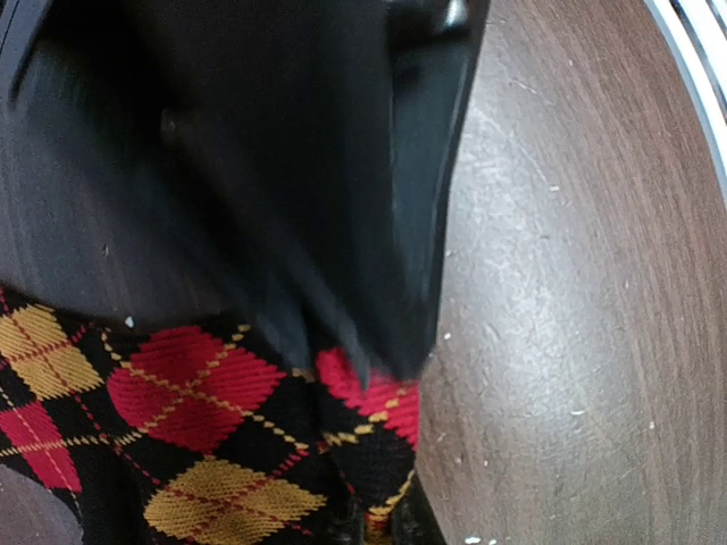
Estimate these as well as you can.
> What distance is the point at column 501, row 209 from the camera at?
It's about 9.4 centimeters away.
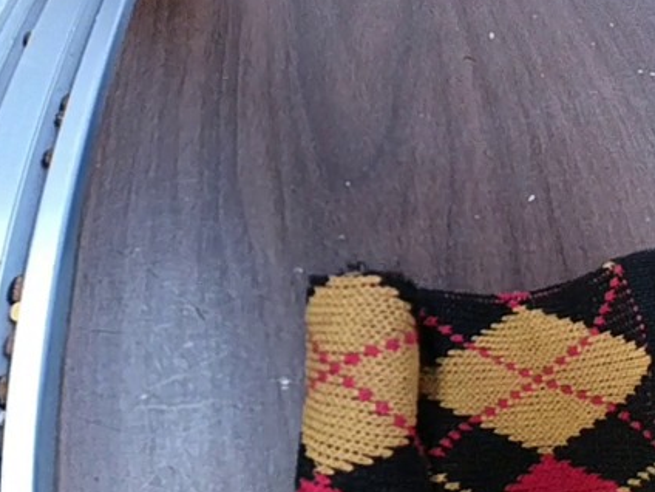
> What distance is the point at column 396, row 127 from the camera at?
It's about 14.9 centimeters away.
